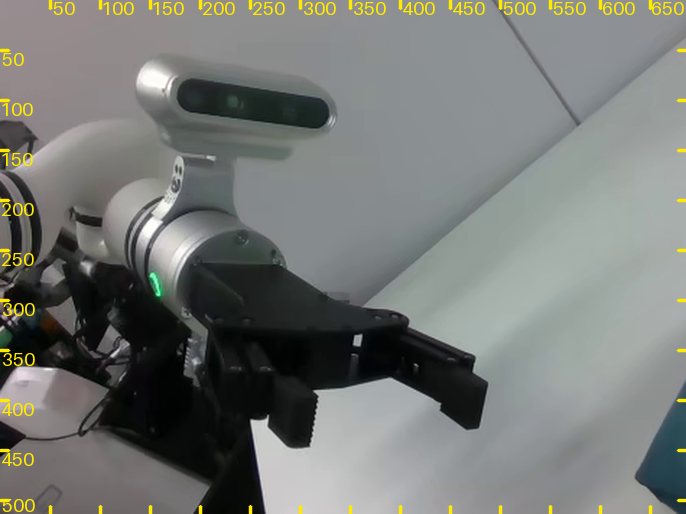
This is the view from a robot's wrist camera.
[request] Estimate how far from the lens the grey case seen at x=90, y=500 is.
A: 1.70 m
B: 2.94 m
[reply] A
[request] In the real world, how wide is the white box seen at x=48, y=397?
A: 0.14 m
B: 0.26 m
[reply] A
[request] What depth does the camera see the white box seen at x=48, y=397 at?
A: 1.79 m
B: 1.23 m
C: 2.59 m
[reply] A
